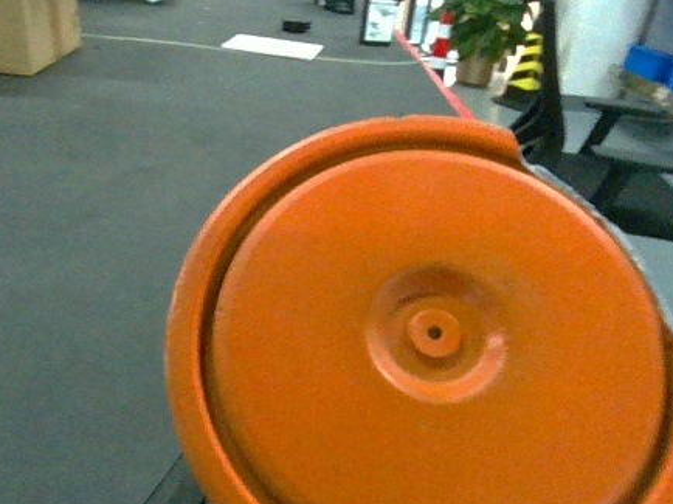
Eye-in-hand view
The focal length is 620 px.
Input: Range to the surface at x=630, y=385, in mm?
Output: 67 millimeters
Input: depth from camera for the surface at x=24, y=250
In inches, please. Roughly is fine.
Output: 23 inches
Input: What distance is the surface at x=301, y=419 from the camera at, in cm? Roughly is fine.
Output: 6 centimeters
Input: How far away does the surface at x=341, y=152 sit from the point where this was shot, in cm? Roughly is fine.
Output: 7 centimeters
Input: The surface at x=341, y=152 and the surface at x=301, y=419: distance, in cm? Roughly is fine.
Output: 3 centimeters
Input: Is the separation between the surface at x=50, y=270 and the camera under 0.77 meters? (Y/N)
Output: Y
